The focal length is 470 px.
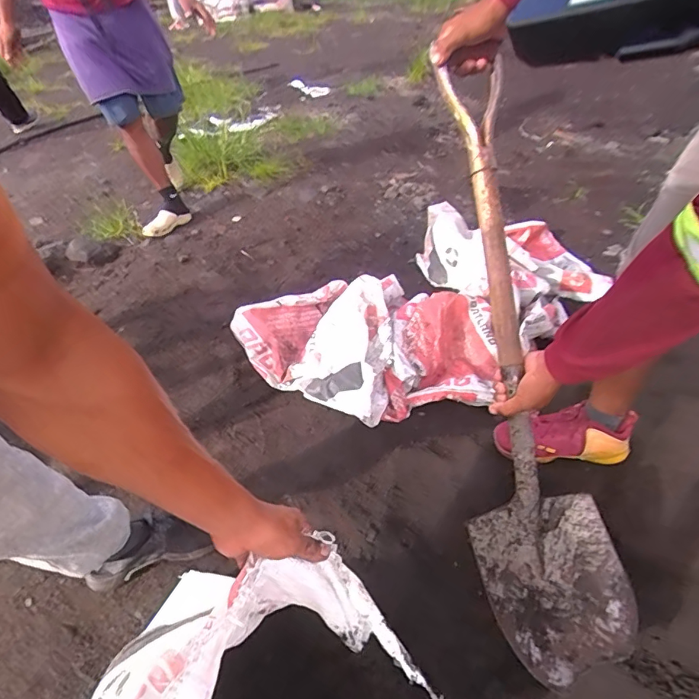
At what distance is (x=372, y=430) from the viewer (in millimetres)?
1090

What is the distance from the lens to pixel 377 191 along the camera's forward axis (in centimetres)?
235.8

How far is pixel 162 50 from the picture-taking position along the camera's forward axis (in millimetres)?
2028

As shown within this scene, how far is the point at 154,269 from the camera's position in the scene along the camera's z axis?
1.910 meters

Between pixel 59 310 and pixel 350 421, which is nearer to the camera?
pixel 59 310

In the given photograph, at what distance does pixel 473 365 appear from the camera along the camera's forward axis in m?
1.221

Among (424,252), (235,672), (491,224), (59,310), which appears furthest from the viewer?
(424,252)

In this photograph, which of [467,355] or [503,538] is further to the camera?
[467,355]

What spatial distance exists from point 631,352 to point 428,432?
568 mm

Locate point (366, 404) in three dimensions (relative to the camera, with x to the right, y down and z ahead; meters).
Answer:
(0.037, 0.120, 1.030)

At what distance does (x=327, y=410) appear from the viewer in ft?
3.822

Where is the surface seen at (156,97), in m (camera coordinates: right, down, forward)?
(-0.828, -1.083, 2.031)

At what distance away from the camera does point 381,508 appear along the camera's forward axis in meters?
0.911

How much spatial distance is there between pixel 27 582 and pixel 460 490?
83.2 centimetres

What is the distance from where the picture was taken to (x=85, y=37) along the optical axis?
186.5cm

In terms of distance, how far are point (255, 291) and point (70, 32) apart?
129.5cm

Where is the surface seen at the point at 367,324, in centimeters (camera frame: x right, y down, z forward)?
(4.5, -6.3, 118.6)

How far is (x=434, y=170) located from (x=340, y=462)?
2.004 meters

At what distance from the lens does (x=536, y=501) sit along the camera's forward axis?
76.4 cm

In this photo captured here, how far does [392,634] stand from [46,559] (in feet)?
1.741

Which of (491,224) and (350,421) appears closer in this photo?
(491,224)

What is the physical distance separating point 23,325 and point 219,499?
0.224 m

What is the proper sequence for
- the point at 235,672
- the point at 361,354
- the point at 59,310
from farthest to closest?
the point at 361,354
the point at 235,672
the point at 59,310
